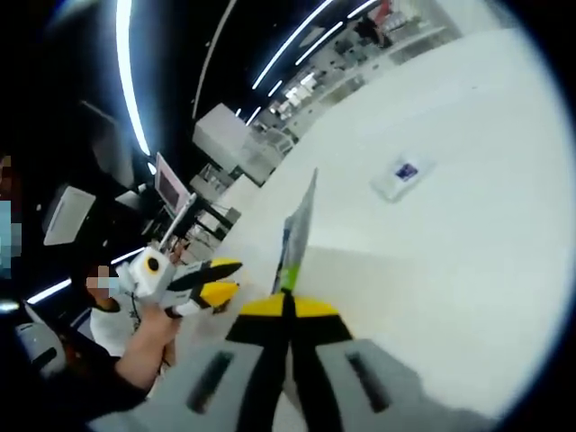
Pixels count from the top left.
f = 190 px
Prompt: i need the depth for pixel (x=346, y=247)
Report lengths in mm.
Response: approximately 175 millimeters

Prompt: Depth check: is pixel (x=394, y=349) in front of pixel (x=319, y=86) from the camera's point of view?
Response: yep

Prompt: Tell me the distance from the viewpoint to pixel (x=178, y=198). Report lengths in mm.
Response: approximately 744 millimeters

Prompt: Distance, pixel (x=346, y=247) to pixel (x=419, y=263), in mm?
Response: approximately 79 millimeters

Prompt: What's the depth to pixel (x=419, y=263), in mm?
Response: approximately 103 millimeters

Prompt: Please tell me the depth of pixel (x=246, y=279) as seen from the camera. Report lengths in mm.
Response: approximately 292 millimeters

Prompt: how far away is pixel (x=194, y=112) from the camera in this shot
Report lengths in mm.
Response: approximately 3729 millimeters

